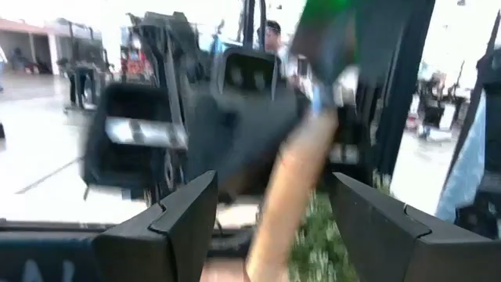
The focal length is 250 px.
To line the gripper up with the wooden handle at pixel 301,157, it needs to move 1.0cm right.
